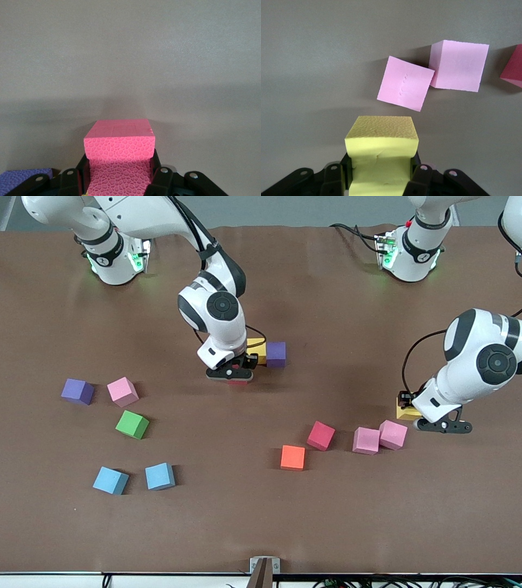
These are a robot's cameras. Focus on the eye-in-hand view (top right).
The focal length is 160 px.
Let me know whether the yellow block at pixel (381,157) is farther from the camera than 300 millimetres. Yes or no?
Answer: no
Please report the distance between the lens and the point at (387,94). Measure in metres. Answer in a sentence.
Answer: The point at (387,94) appears at a camera distance of 0.214 metres.
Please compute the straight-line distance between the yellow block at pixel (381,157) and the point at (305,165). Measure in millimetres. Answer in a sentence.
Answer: As the crow flies, the yellow block at pixel (381,157) to the point at (305,165) is 251 millimetres.
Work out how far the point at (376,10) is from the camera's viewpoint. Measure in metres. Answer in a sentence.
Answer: From where the picture was taken, the point at (376,10) is about 0.243 metres away.
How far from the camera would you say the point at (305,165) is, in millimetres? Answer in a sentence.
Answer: The camera is separated from the point at (305,165) by 308 millimetres.
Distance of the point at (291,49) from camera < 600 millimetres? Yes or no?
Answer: yes
